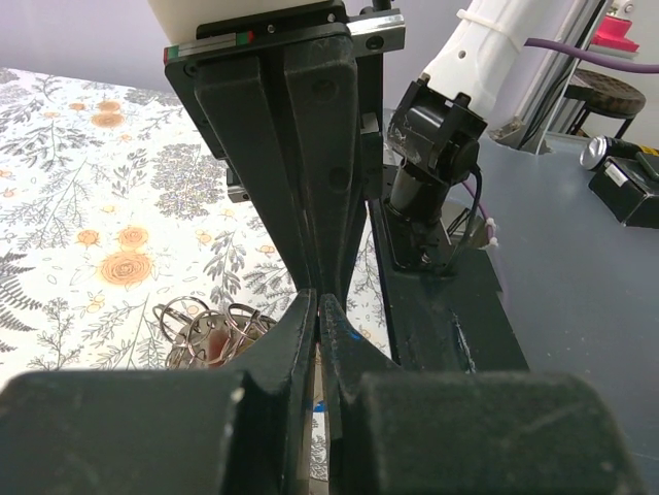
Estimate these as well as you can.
Operator: The surface at x=171, y=195 — depth in cm? Number only.
Robot: 44.0
Operator: The surface at x=444, y=61 — depth in cm? Number only.
Robot: 37.0
Operator: The surface at x=60, y=327 — depth in cm? Number only.
Robot: 30.4
Operator: The surface at x=517, y=162 — depth in cm? Number only.
Robot: 64.7
